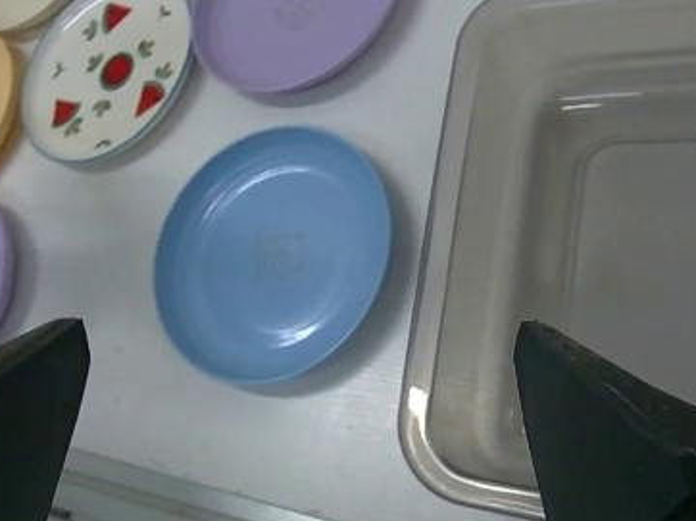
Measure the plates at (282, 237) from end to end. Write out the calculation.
True size ≈ 20.0 cm
Edge pixels: (203, 370), (343, 138)
Size in pixels = √((343 − 203)² + (370 − 138)²) = 271 px
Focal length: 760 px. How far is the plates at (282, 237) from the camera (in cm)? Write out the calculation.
Distance from the camera = focal length × true size ÷ size in pixels = 760 × 20.0 ÷ 271 = 56.1 cm
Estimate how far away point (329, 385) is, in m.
0.524
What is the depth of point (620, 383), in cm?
10.7
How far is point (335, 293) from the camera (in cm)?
53.8
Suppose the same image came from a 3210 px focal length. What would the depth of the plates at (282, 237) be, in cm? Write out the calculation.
Distance from the camera = focal length × true size ÷ size in pixels = 3210 × 20.0 ÷ 271 = 236.9 cm
